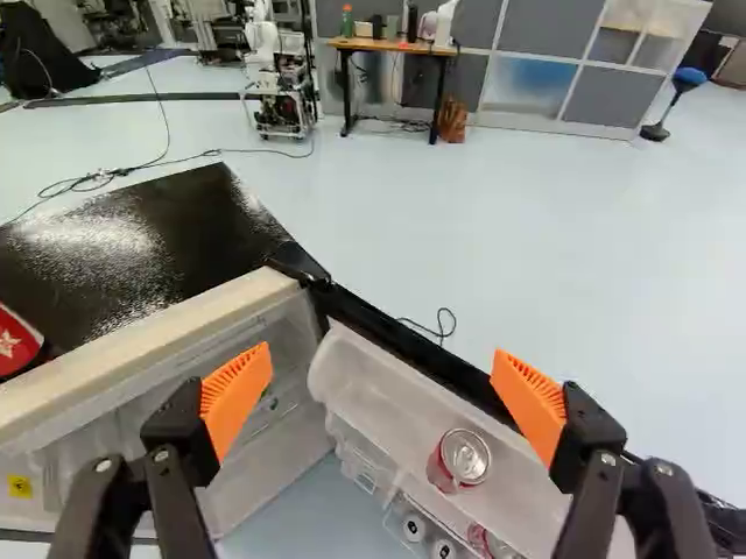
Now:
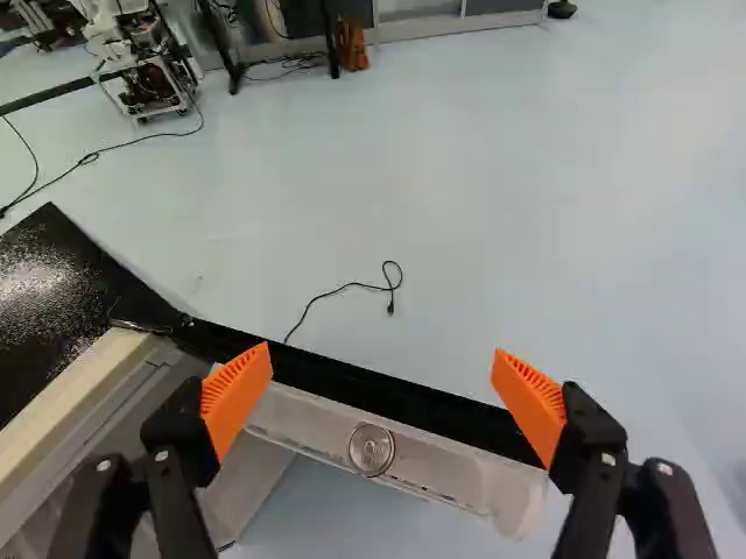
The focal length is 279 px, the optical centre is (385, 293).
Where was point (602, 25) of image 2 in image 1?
[692, 154]
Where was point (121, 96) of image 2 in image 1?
[256, 113]
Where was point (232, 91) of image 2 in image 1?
[343, 134]
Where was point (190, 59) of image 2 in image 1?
[318, 102]
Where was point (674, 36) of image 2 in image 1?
out of view
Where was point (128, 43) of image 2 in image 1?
[277, 76]
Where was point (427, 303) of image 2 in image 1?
[474, 360]
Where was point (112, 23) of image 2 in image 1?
[270, 58]
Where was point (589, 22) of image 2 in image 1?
[679, 149]
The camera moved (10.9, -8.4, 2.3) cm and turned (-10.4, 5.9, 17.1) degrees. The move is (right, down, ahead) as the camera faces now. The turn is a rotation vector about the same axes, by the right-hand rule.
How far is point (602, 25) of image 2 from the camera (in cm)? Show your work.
In image 1: (692, 154)
Lens distortion: too large to triangulate
Depth by eye: about 269.3 cm
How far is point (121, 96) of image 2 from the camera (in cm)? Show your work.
In image 1: (256, 113)
Lens distortion: too large to triangulate
Depth by eye: about 209.6 cm
